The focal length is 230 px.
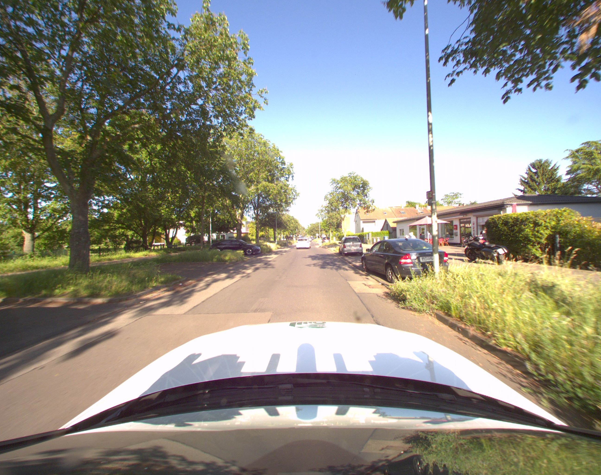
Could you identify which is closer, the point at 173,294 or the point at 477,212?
the point at 173,294

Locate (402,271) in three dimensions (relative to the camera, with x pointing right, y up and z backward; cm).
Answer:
(316, -104, -690)

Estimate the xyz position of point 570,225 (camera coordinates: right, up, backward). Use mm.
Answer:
(17199, 782, -14017)

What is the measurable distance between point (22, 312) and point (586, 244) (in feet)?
54.7

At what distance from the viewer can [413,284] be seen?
16.8 ft

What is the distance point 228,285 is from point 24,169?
10.1 metres

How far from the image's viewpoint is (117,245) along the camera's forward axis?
781 inches

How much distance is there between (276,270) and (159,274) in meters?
4.71

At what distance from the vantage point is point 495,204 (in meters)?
16.7

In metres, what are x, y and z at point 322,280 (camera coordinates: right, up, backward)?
(0.79, -1.52, -8.09)

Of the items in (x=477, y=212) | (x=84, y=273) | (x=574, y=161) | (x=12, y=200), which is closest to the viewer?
(x=84, y=273)

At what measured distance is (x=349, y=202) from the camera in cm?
2537

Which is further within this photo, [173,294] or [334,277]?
[334,277]

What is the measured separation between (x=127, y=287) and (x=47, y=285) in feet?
7.30

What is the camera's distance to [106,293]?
6516 mm

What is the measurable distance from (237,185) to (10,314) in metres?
11.1

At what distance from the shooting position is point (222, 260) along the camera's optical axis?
1478cm

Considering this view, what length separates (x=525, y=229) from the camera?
9254 millimetres

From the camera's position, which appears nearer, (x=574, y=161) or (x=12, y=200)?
(x=12, y=200)

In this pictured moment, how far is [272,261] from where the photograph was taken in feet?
48.2

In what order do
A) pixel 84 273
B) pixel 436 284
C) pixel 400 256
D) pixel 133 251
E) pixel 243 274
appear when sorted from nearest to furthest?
pixel 436 284
pixel 400 256
pixel 84 273
pixel 243 274
pixel 133 251

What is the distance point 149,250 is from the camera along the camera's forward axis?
77.9 ft

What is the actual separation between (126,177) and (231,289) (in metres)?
5.95
